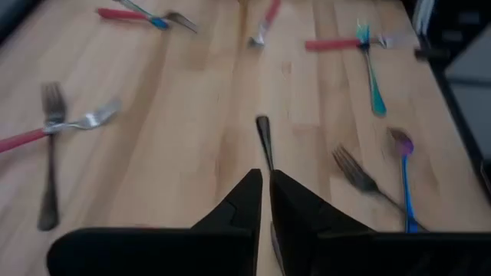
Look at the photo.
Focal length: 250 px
Operator: Are the gripper's fingertips right or left of the dark fork at 51,96 from this viewpoint?
Robot: Right.
Operator: From the camera's view, does the gripper sit left or right of the iridescent teal utensil at 379,108?
Robot: Left.
Operator: Advancing 0.59 m: do the gripper fingertips pass the iridescent teal utensil at 379,108? (yes/no)
Robot: Yes.
